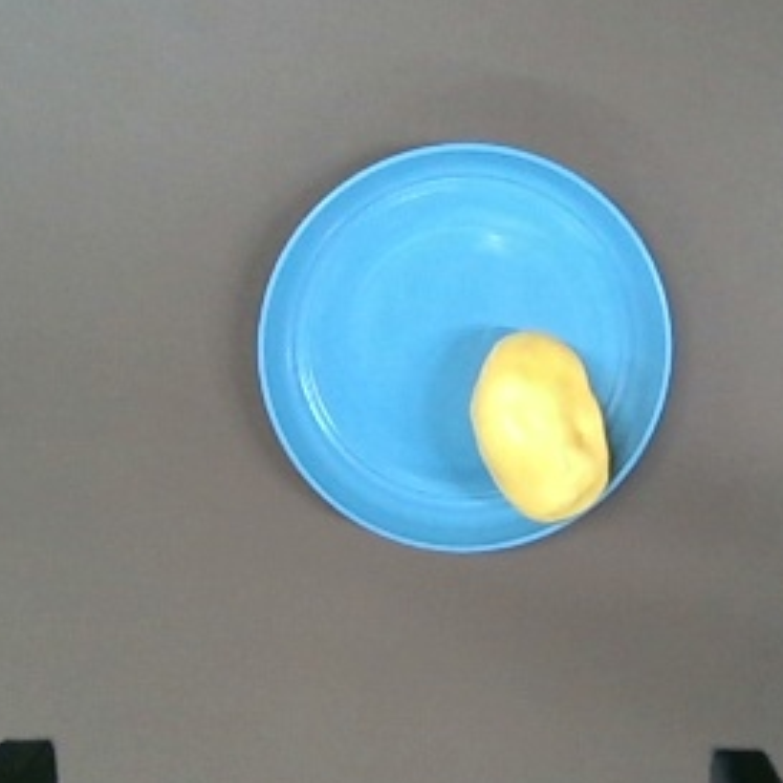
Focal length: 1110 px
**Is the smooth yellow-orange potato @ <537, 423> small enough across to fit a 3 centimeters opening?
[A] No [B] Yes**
A

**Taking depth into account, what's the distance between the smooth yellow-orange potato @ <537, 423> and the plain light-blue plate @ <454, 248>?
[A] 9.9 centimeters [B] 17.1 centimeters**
A

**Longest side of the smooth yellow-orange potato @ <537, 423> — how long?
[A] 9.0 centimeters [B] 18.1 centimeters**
A

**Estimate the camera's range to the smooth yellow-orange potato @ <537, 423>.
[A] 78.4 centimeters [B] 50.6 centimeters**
B

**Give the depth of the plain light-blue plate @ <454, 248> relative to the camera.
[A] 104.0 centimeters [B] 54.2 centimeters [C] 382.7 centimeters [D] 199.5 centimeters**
B

